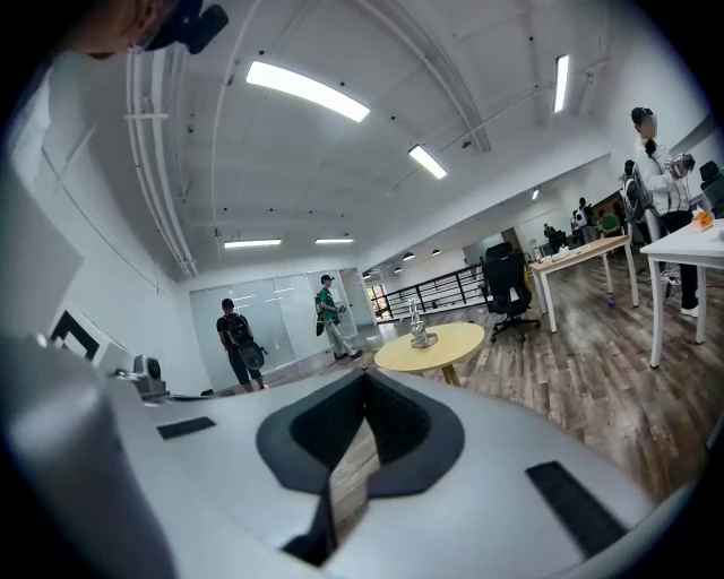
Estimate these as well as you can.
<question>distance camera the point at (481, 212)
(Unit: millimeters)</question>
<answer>3337 mm</answer>
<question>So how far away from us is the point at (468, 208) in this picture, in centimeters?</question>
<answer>350.0 cm</answer>
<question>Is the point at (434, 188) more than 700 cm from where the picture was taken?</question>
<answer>No</answer>
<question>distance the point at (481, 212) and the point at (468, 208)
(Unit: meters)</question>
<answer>0.306 m</answer>
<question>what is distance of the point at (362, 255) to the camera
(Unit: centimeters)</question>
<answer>627.2 cm</answer>
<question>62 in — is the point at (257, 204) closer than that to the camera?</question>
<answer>No</answer>
